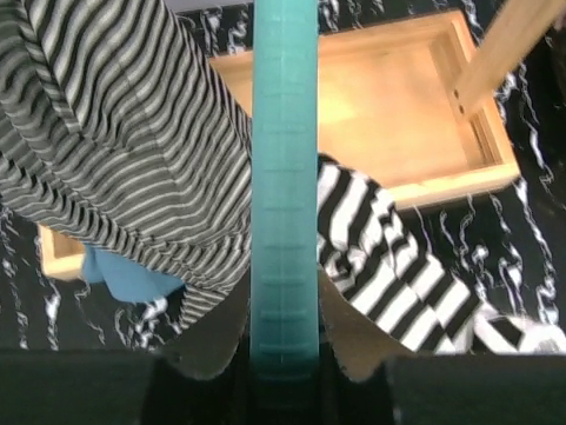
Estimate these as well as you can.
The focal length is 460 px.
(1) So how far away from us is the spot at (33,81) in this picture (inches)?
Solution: 9.4
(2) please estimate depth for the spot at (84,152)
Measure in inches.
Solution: 11.0
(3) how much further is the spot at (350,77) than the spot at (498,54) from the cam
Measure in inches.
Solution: 6.2
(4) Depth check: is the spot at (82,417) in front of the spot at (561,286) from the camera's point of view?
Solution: yes
